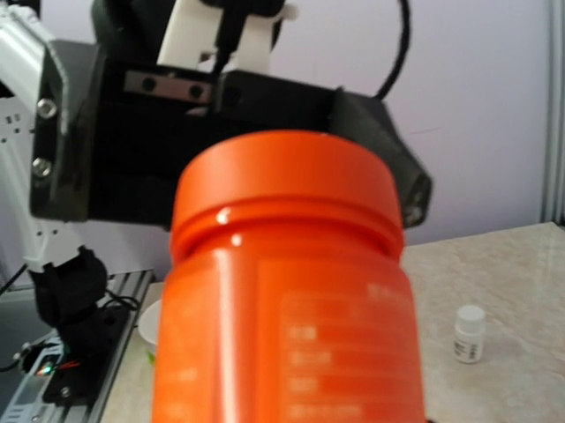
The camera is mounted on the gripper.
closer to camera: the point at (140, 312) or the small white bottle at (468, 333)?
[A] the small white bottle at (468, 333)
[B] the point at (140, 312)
A
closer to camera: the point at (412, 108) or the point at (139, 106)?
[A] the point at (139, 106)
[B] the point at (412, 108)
A
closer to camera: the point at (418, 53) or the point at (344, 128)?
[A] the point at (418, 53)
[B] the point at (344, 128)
B
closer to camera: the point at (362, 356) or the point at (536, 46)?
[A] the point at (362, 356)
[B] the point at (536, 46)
A
